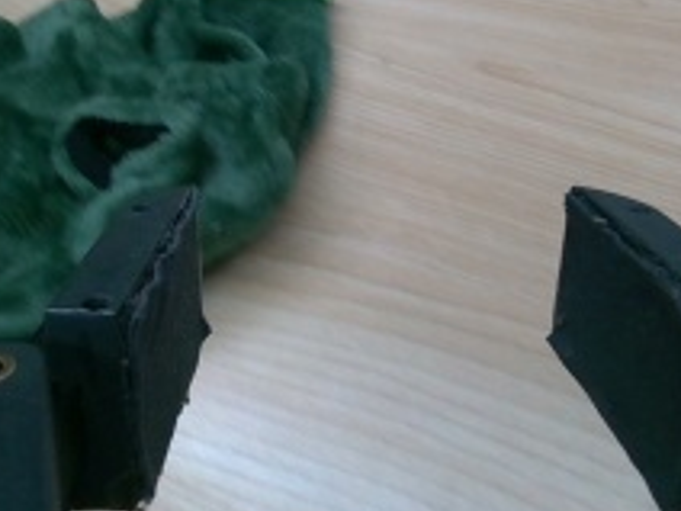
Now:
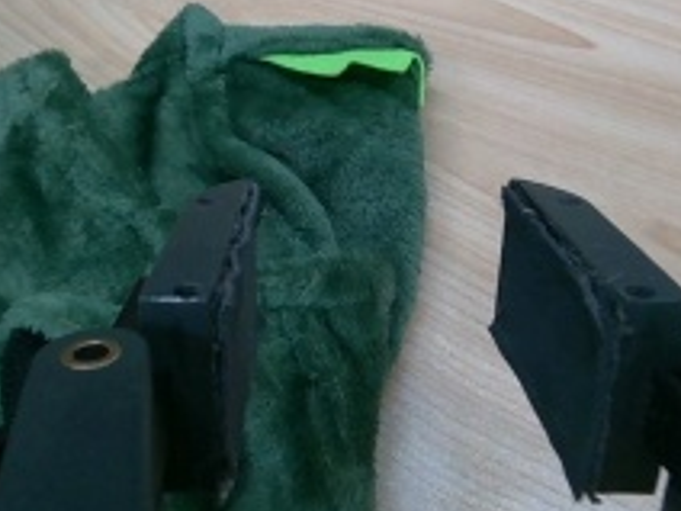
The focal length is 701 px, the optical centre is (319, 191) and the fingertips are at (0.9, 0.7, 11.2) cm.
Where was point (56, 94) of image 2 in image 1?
[85, 14]
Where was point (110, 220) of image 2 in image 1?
[127, 76]
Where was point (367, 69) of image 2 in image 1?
out of view
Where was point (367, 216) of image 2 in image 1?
[292, 54]
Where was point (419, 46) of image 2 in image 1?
out of view
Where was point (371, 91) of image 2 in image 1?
out of view
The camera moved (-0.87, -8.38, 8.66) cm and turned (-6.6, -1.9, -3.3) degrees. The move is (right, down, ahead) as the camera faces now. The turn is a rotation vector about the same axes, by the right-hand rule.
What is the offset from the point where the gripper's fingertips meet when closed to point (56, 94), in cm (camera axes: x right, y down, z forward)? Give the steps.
Same point in image 1: (85, 14)
Lens distortion: small
Corrected for the turn = (85, 14) rotated by (6.6, 1.9, 3.3) degrees = (115, -86)
Parallax in y = -86 - 94 = -180 px
Pixels from centre = -86 - 191 = -277 px
Depth = (focal length * move down - pixels from centre * move ahead) / parallax = (701 * (-8.38) - (-277) * 8.66) / (-180) = (-5874.38 - (-2398.82)) / (-180) = -3475.56 / (-180) = 19.3 cm
Right of the camera = (x - centre x) * depth / focal length = (56 - 319) * 19.3 / 701 = -7.2 cm
Down from the camera = (y - centre y) * depth / focal length = (94 - 191) * 19.3 / 701 = -2.7 cm
Offset = (right, down, depth) - fingertips = (-7.2, -2.7, 19.3) - (0.9, 0.7, 11.2) = (-8.1, -3.4, 8.1) cm
Would closing now pinch that exact spot? no
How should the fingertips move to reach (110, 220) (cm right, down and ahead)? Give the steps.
Same point in image 1: (127, 76)
Lens distortion: small
Corrected for the turn = (127, 76) rotated by (6.6, 1.9, 3.3) degrees = (156, -18)
Parallax in y = -18 - 220 = -238 px
Pixels from centre = -18 - 191 = -209 px
Depth = (focal length * move down - pixels from centre * move ahead) / parallax = (701 * (-8.38) - (-209) * 8.66) / (-238) = (-5874.38 - (-1809.94)) / (-238) = -4064.44 / (-238) = 17.1 cm
Right of the camera = (x - centre x) * depth / focal length = (110 - 319) * 17.1 / 701 = -5.1 cm
Down from the camera = (y - centre y) * depth / focal length = (220 - 191) * 17.1 / 701 = 0.7 cm
Offset = (right, down, depth) - fingertips = (-5.1, 0.7, 17.1) - (0.9, 0.7, 11.2) = (-6.0, 0.0, 5.9) cm
Would closing now pinch that exact spot? no
